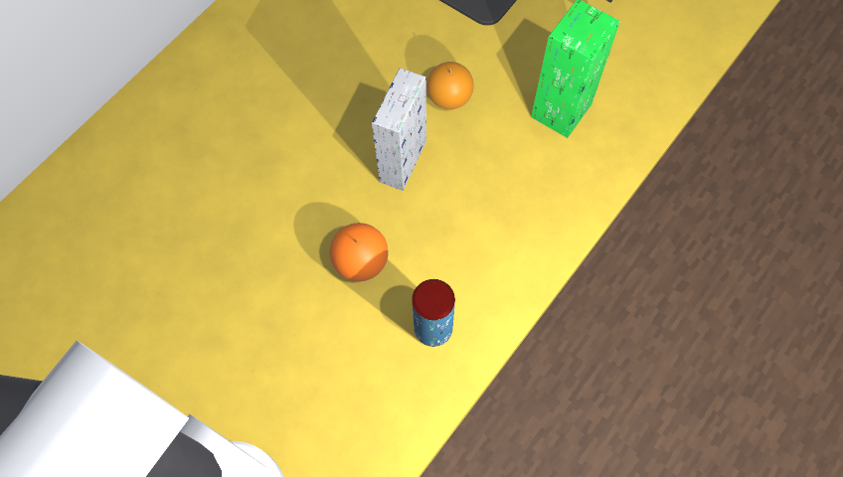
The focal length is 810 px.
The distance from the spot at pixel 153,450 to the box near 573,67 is 28.4 inches.
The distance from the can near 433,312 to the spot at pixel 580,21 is 16.7 inches.
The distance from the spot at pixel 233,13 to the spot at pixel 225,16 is 0.5 inches.
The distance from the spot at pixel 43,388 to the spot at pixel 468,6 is 36.4 inches.
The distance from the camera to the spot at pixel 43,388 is 23.8 inches.
